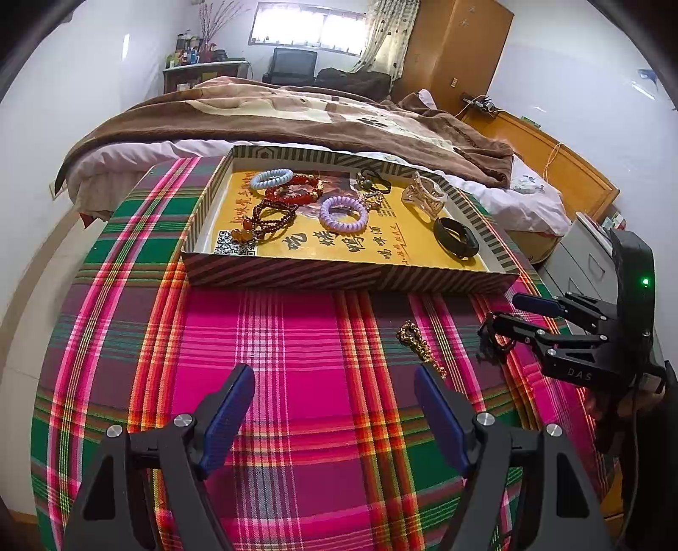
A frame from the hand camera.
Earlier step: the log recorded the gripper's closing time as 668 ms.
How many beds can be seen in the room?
One
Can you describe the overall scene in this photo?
A bedroom is seen over a table with a checked cloth, on which a shallow box holds several bracelets and hair ties. A bed with a blanket is behind it, with a window and a desk at the far end of the room. A black hand-held gripper reaches in from the right, and another pair of jaws shows at the bottom.
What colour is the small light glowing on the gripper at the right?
Green
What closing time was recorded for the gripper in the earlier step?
668 ms
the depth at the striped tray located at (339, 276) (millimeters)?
193
